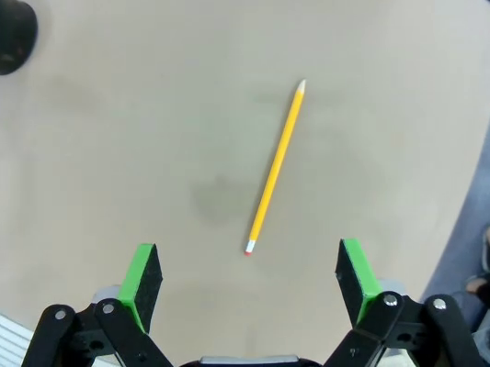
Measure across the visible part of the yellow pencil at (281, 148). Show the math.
Real size ≈ 18.0 cm
Edges: (248, 254), (304, 80)
Size in the image = √((304 - 248)² + (254 - 80)²) = 183 px
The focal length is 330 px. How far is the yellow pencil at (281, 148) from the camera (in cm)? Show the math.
Distance = focal length × real size / size in the image = 330 × 18.0 / 183 = 32.5 cm
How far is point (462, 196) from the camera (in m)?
0.36
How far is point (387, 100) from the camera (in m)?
0.33
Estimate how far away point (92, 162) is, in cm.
30.2
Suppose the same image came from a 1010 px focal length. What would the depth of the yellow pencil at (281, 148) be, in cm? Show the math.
Distance = focal length × real size / size in the image = 1010 × 18.0 / 183 = 99.3 cm
